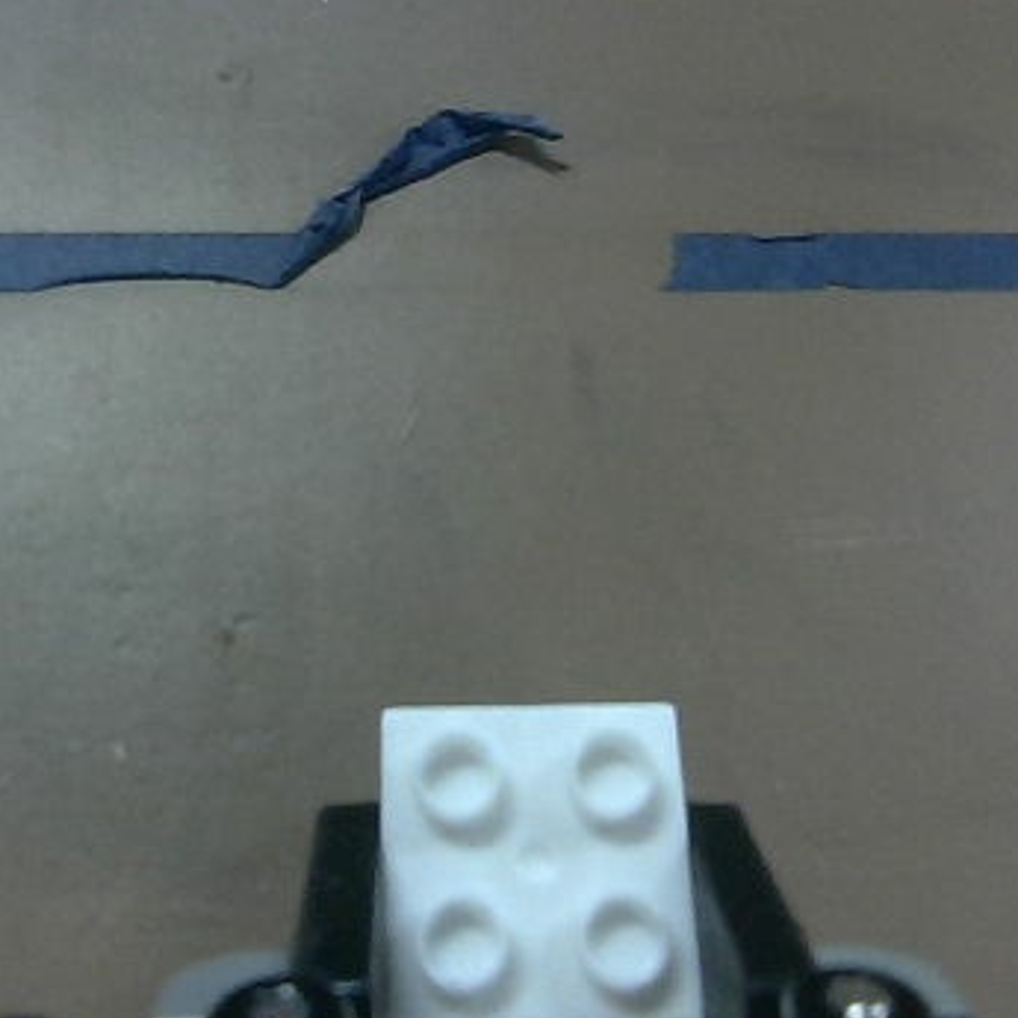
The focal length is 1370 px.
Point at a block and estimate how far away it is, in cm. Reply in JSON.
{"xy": [535, 913], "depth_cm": 13.9}
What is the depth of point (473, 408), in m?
0.199
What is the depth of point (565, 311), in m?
0.206
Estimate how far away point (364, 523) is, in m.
0.191
